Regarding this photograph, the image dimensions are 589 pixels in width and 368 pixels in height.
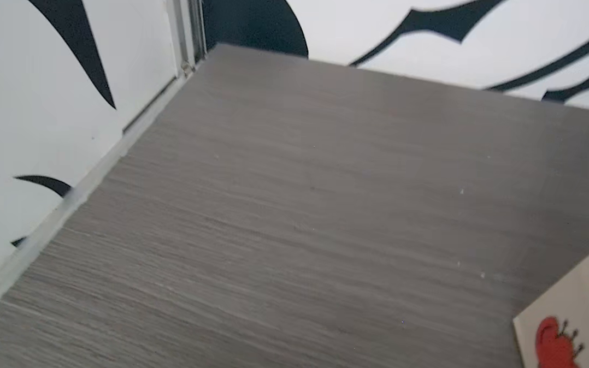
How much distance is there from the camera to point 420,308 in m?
0.23

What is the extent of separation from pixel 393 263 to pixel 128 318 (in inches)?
6.70

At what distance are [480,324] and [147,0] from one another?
429mm

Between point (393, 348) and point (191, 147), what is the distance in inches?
8.53

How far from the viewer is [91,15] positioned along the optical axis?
33.3cm

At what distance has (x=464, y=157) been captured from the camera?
332mm

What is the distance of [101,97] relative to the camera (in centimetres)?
36.6

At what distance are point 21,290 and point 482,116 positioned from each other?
1.328ft

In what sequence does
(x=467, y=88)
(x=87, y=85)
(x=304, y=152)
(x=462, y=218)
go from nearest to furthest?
1. (x=462, y=218)
2. (x=304, y=152)
3. (x=87, y=85)
4. (x=467, y=88)

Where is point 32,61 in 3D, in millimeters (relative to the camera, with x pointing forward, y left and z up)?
(281, 210, 91)

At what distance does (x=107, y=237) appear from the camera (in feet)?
0.80

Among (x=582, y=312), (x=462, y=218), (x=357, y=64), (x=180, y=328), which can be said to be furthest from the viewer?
(x=357, y=64)

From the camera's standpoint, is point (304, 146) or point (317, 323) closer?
point (317, 323)

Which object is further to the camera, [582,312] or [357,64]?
[357,64]

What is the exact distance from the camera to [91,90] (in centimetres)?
35.1

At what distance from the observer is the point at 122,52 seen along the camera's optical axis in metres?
0.39

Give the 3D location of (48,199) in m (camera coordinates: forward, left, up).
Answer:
(0.320, 0.229, -0.013)

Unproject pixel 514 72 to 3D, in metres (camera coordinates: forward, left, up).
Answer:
(0.428, -0.234, 0.111)

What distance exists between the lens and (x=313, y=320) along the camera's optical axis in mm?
214

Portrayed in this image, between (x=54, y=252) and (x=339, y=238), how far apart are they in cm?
19.6

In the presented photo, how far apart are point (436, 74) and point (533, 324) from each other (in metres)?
0.31

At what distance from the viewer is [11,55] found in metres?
0.26

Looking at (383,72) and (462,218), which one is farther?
(383,72)
